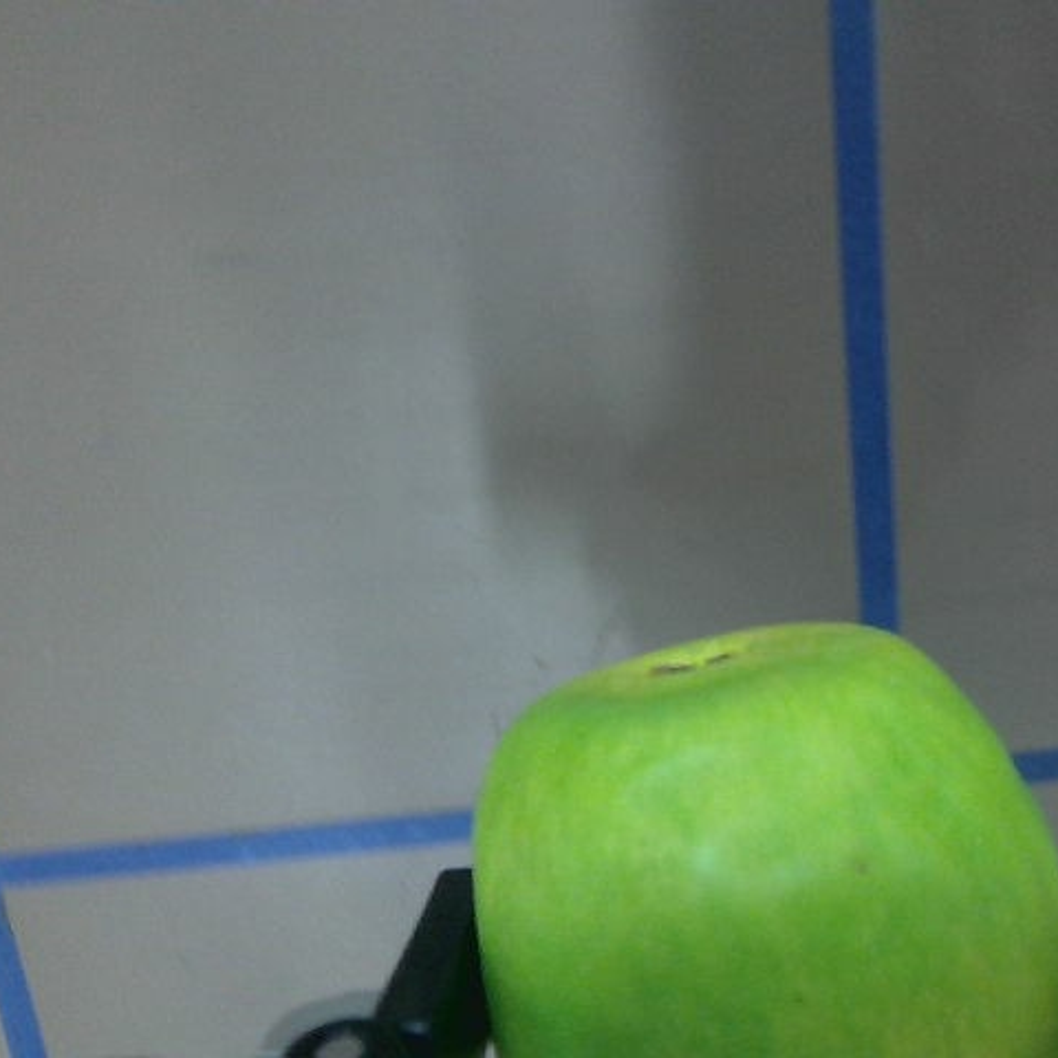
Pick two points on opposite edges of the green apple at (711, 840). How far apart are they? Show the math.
Real size ≈ 7.9 cm
Endpoints: (474, 840), (1052, 840)
Size in the image = 1052 − 474 = 578 px
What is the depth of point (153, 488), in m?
0.24
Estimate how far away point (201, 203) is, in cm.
22.7
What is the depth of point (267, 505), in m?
0.24
